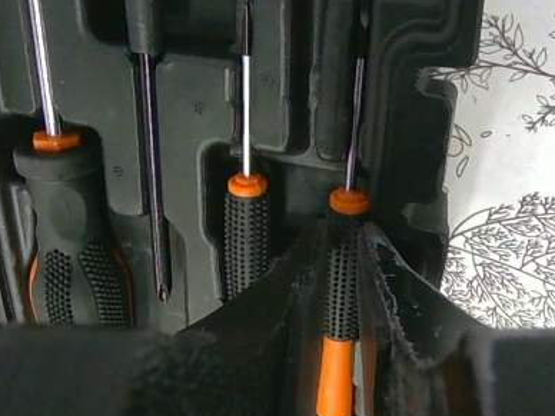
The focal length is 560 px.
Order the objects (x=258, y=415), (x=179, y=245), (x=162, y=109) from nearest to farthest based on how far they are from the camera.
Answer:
(x=258, y=415), (x=162, y=109), (x=179, y=245)

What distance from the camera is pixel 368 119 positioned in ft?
0.44

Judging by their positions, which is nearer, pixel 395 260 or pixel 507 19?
pixel 395 260

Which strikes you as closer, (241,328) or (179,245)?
(241,328)

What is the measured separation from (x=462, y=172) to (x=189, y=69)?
8.1 centimetres

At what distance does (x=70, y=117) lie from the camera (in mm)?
170

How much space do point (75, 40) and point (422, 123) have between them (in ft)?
0.32

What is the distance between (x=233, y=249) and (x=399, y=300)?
0.08 m

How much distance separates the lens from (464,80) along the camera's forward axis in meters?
0.14

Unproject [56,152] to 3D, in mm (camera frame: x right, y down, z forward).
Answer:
(-65, -17, 174)

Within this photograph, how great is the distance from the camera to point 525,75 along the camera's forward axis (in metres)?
0.14

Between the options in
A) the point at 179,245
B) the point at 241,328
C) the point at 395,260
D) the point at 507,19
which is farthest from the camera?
the point at 179,245

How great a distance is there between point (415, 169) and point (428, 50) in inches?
1.11

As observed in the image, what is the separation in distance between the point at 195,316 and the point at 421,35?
0.377ft

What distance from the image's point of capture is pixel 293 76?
0.453 feet

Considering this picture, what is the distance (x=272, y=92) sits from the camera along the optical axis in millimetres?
141

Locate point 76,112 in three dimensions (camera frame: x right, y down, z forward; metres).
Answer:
(-0.058, -0.028, 0.168)

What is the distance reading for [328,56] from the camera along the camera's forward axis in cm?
13.2

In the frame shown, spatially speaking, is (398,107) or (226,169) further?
(226,169)

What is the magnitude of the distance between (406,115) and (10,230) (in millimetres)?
136

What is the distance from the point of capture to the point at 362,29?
0.13 meters

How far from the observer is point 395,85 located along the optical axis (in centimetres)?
12.4

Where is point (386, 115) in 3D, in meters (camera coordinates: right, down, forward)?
(0.026, -0.022, 0.128)
